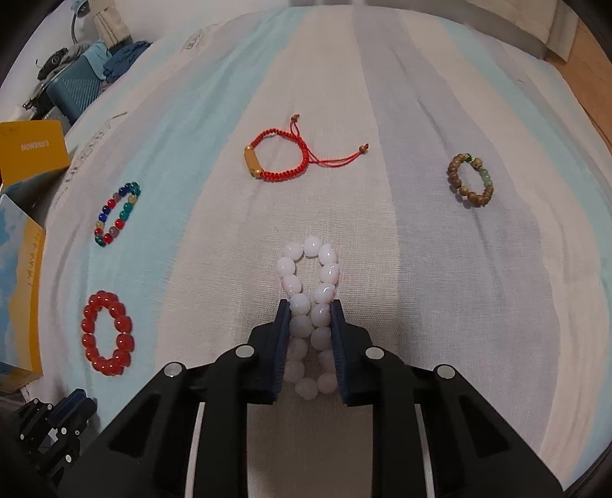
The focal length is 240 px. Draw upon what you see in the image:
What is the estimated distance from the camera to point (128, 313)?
134 millimetres

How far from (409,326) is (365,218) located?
0.075m

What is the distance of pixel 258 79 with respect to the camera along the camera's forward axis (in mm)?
277

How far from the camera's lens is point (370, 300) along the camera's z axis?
130 mm

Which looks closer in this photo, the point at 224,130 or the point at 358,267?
the point at 358,267

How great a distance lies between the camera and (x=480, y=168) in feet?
0.559

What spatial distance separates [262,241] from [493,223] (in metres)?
0.177

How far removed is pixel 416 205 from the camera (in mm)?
156

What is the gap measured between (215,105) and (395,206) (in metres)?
0.265

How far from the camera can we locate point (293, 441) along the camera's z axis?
0.324 ft

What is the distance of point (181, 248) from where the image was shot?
0.506 ft

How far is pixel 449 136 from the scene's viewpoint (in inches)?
7.66

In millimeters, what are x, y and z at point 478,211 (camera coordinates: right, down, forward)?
(132, -30, 151)

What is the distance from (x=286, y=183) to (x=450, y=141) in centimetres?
17.1

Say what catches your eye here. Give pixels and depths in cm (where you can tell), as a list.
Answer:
- striped cloth (383,96): 23.3 cm
- yellow box (33,148)
- brown bead bracelet (471,180)
- red cord bracelet (279,160)
- pale pink bead bracelet (311,268)
- red bead bracelet (107,332)

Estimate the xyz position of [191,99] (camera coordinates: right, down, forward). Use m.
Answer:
(-0.186, -0.230, 0.273)

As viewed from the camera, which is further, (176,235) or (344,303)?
(176,235)

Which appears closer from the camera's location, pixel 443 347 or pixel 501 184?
pixel 443 347
